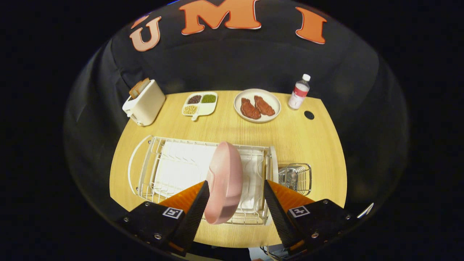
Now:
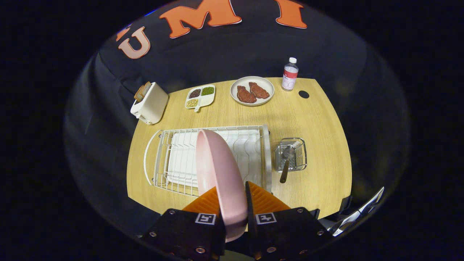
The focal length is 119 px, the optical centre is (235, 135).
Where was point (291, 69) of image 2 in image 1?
[302, 87]
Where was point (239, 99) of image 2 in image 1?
[242, 113]
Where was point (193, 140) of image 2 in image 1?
[188, 152]
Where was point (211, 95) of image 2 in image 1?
[212, 104]
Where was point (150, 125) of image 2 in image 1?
[141, 126]
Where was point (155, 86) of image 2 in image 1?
[153, 84]
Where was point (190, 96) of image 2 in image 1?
[188, 102]
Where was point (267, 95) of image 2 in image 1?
[273, 113]
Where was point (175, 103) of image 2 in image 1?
[171, 106]
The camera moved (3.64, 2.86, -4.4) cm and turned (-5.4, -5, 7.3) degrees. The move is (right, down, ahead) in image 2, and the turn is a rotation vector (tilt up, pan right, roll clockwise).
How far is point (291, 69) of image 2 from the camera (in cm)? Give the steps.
Same point in image 1: (302, 87)
Lens distortion: too large to triangulate
Estimated depth ≈ 36.6 cm
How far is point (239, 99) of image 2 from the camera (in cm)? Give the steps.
Same point in image 1: (242, 113)
Lens distortion: too large to triangulate
Estimated depth ≈ 49.5 cm
